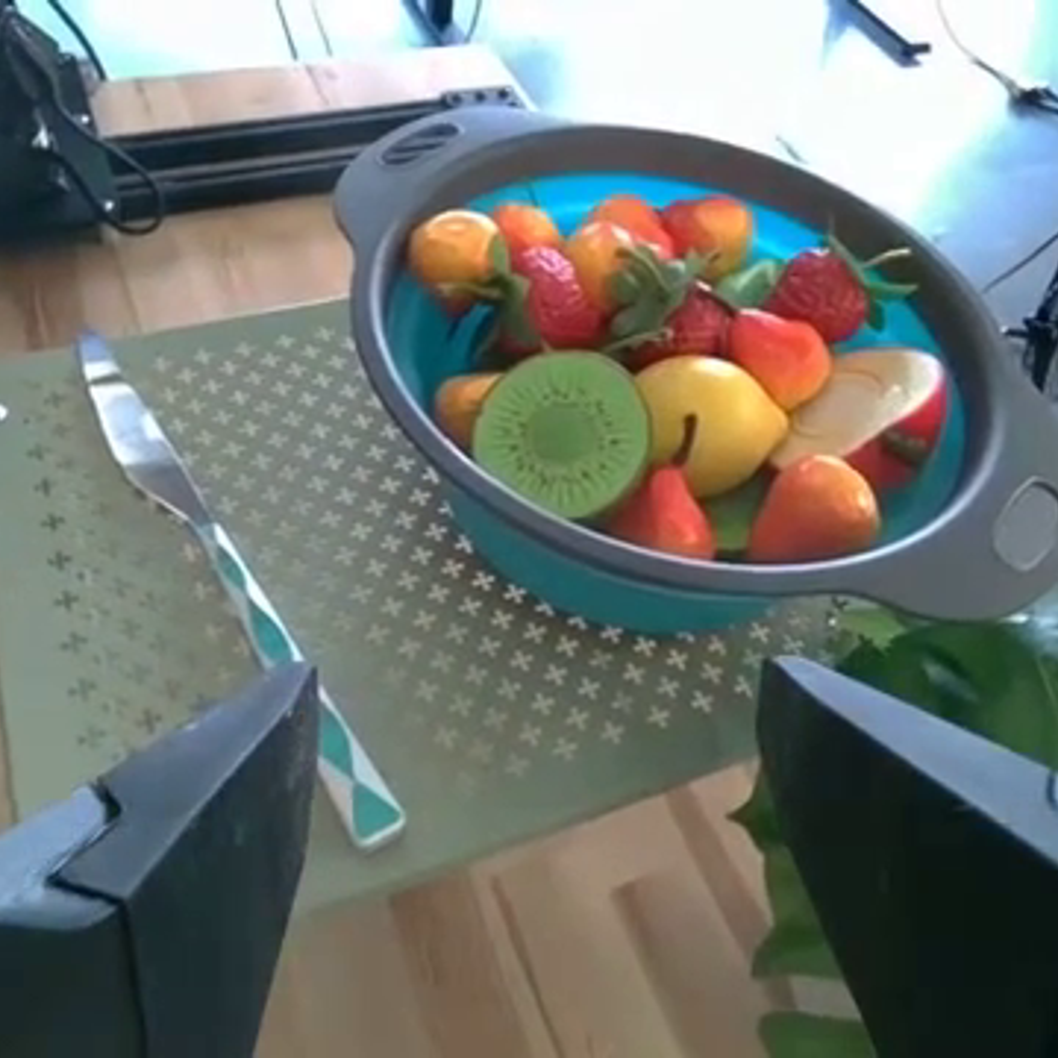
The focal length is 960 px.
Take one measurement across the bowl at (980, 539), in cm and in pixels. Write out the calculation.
Actual size ≈ 19.1 cm
Edge pixels: (365, 368), (1015, 368)
Size in pixels = 1015 - 365 = 650 px
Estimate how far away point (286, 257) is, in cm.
64.0
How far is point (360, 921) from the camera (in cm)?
38.9
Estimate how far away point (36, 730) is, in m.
0.268
